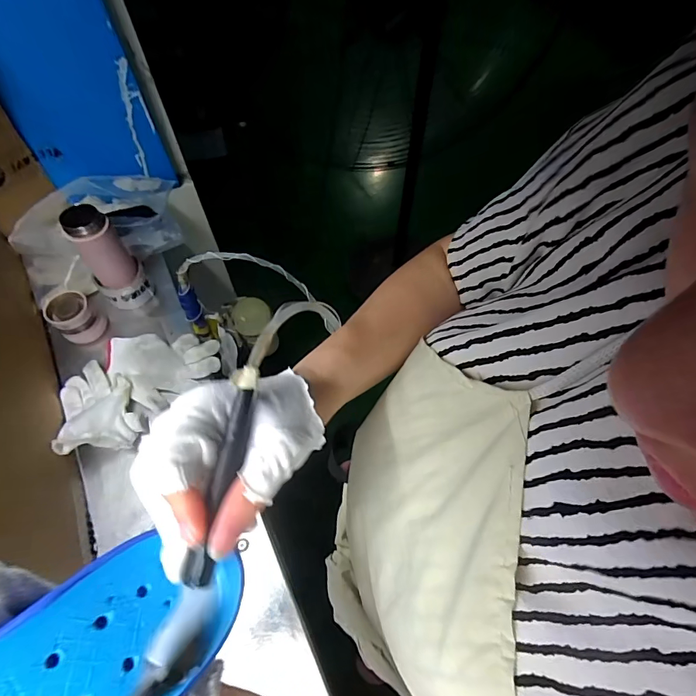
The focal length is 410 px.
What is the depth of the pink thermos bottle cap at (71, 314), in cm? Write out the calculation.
Opposite edges: (51, 294), (97, 340)
Physical size ≈ 10.8 cm
Size in pixels = √((97 - 51)² + (340 - 294)²) = 65 px
Distance = focal length × physical size / size in pixels = 410 × 10.8 / 65 = 68.1 cm
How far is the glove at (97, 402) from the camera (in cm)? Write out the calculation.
Opposite edges: (95, 360), (95, 447)
Physical size ≈ 12.9 cm
Size in pixels = 447 - 360 = 87 px
Distance = focal length × physical size / size in pixels = 410 × 12.9 / 87 = 60.8 cm
